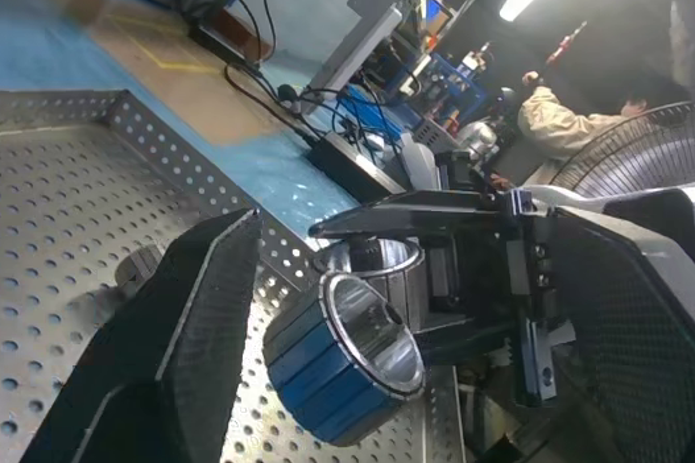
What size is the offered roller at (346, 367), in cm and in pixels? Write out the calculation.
True size ≈ 3.5 cm
Edges: (294, 302), (388, 419)
Size in the image = √((388 − 294)² + (419 − 302)²) = 150 px
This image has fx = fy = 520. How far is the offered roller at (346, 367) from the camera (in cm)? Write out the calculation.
Distance from the camera = focal length × true size / size in the image = 520 × 3.5 / 150 = 12.1 cm
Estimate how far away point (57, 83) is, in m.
0.440
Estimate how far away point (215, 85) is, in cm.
79.2
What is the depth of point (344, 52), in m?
0.995
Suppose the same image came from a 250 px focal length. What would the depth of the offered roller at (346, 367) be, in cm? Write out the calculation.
Distance from the camera = focal length × true size / size in the image = 250 × 3.5 / 150 = 5.8 cm
